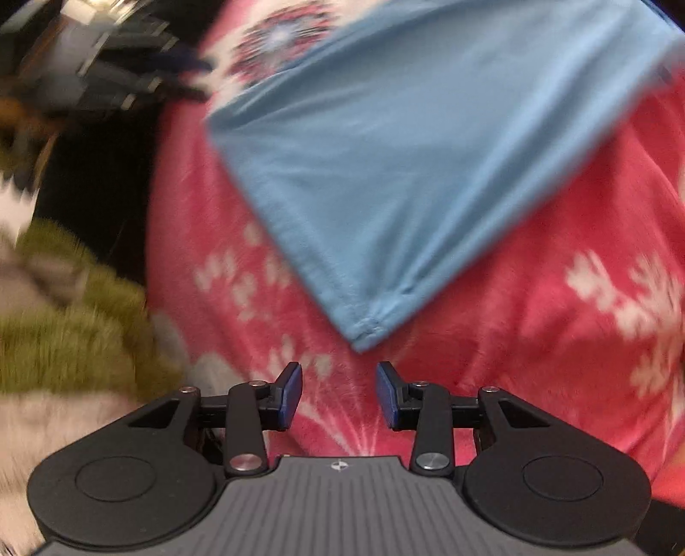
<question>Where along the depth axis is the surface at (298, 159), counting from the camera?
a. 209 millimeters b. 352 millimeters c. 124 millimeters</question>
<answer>a</answer>
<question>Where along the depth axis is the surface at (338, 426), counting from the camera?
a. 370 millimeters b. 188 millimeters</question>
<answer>b</answer>
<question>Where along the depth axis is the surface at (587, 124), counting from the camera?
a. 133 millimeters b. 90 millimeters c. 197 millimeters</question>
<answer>a</answer>
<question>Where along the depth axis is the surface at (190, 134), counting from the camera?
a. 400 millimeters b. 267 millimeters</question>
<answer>b</answer>
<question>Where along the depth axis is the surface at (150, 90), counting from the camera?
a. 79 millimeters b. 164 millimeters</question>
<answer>b</answer>
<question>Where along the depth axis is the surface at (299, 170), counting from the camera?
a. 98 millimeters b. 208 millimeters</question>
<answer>b</answer>
